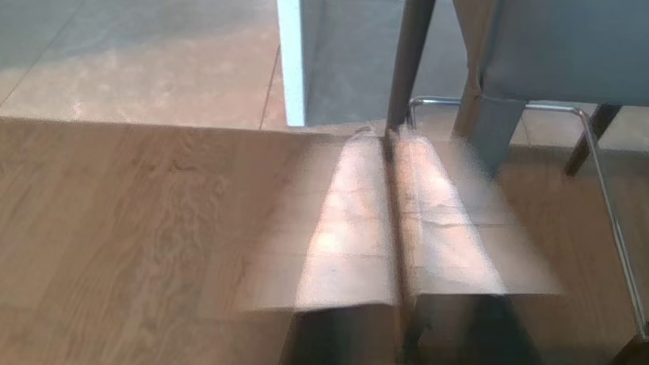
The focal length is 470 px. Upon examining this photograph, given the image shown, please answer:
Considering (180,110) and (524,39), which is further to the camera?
(180,110)

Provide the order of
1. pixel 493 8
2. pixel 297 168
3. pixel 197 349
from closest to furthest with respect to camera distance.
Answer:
1. pixel 493 8
2. pixel 197 349
3. pixel 297 168

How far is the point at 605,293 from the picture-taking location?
783mm

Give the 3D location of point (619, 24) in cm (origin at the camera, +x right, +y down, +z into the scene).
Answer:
(17.0, -9.1, 26.0)

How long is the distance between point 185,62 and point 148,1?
32.8 centimetres

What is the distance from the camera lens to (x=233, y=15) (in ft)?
4.32

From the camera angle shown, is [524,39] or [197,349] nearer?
[524,39]

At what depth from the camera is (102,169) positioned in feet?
3.10

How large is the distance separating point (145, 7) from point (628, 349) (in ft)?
4.53

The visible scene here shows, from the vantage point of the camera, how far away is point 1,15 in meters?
1.30

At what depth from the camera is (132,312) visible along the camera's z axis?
762 mm

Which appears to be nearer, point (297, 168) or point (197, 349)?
point (197, 349)

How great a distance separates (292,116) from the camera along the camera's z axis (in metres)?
1.01

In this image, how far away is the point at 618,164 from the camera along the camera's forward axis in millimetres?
966

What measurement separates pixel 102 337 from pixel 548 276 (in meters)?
0.74

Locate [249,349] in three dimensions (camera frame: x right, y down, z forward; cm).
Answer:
(-11.5, 25.4, 72.6)

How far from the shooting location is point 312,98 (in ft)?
3.59

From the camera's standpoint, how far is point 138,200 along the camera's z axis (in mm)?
897

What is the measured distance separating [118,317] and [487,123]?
0.66 meters

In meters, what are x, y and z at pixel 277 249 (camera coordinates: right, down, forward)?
(-0.082, 0.117, 0.836)

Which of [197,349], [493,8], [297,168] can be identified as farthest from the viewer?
[297,168]

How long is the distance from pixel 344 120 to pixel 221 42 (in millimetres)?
429

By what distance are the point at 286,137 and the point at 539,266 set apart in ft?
1.82
